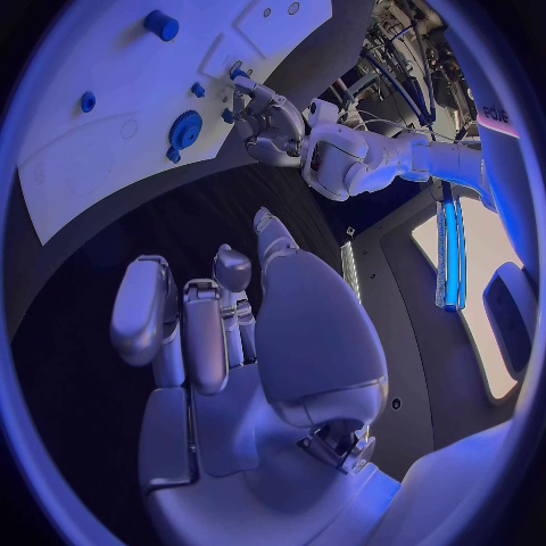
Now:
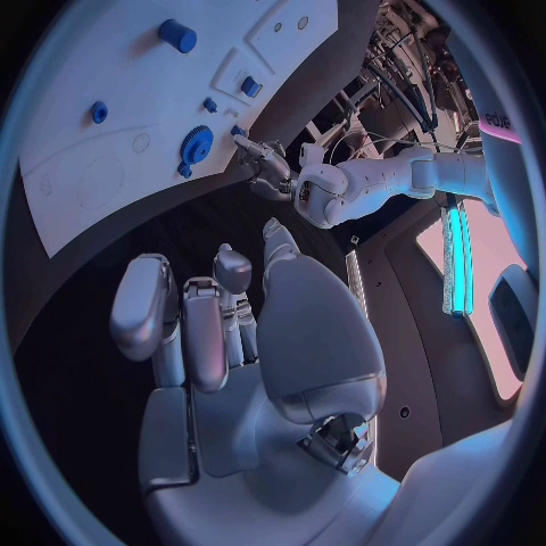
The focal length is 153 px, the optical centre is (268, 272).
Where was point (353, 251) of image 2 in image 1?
[348, 243]
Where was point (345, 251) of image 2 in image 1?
[340, 243]
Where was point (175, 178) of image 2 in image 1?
[164, 163]
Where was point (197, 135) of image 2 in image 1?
[185, 120]
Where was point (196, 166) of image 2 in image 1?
[184, 151]
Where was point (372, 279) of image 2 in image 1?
[367, 270]
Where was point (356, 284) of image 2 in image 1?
[351, 274]
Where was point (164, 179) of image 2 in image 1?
[153, 164]
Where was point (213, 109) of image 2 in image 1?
[200, 94]
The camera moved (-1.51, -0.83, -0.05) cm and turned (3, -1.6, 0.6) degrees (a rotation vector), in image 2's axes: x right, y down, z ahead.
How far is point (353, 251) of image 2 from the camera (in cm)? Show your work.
In image 1: (348, 243)
Lens distortion: too large to triangulate
Depth by eye: about 264.4 cm
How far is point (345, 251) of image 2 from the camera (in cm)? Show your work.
In image 1: (340, 243)
Lens distortion: too large to triangulate
Depth by eye: about 270.7 cm
